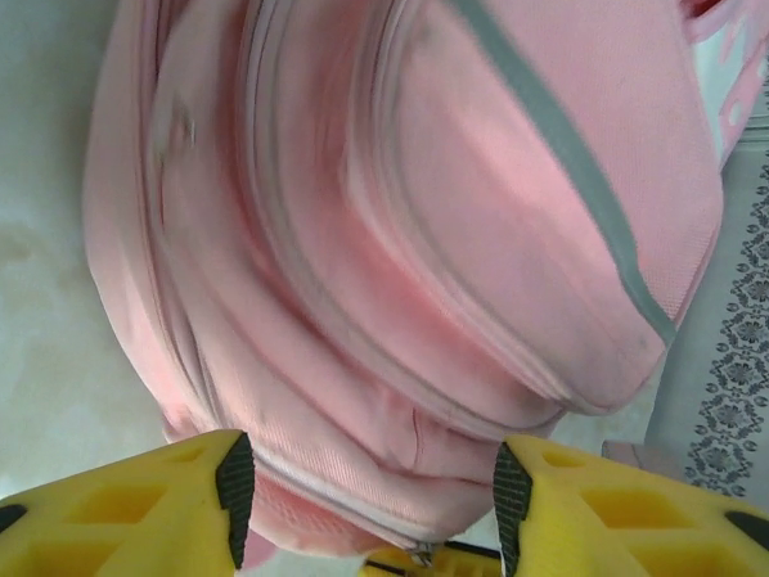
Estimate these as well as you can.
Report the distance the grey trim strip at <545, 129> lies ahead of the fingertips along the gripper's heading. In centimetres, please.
9.4 centimetres
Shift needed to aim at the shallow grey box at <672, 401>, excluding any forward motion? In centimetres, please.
I can't see the shallow grey box here.
